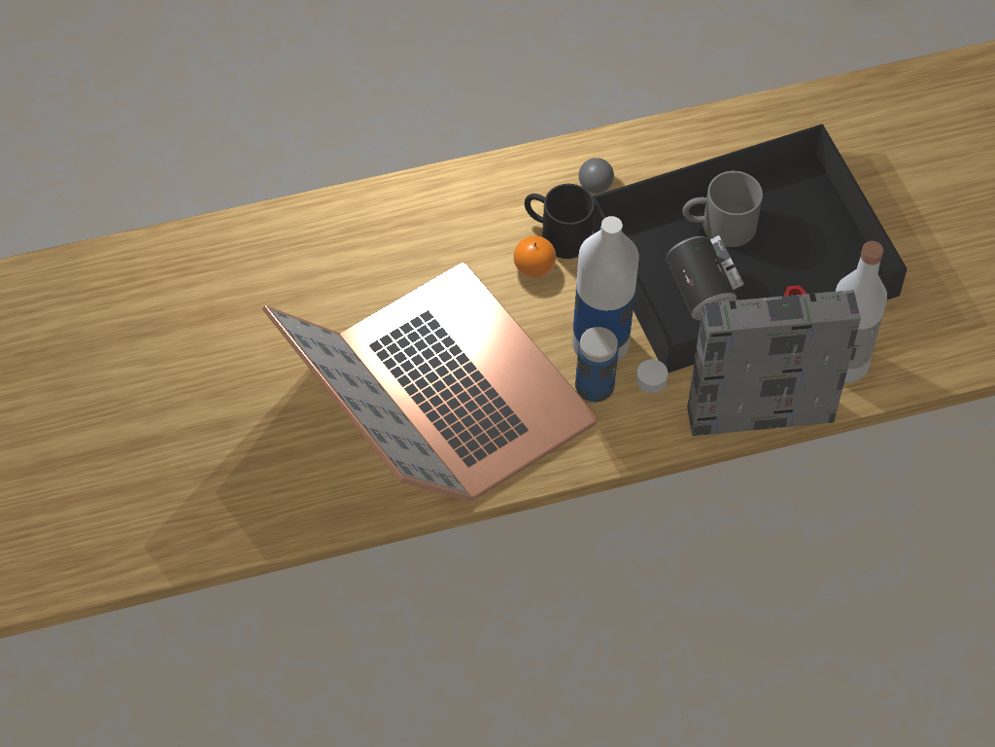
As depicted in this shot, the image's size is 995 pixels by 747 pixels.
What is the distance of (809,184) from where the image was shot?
3.93 metres

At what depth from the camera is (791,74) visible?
490.5cm

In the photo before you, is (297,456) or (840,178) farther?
(840,178)

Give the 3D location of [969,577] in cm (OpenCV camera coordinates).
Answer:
(83.2, 35.9, 431.2)

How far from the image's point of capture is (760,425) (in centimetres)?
367.7

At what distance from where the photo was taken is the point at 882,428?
14.668ft

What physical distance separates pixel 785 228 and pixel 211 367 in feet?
3.06

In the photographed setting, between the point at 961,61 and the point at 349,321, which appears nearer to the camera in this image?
the point at 349,321

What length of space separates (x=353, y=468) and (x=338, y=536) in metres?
0.12

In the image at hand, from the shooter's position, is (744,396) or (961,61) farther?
(961,61)

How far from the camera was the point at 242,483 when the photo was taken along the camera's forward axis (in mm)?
3624

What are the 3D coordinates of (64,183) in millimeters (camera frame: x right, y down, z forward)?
(-838, -368, 4734)

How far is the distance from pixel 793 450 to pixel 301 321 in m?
1.17

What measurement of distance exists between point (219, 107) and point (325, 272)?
1113mm

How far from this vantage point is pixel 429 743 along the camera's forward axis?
4129 millimetres

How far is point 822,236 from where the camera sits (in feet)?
12.71

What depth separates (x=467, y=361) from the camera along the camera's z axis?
3730 mm
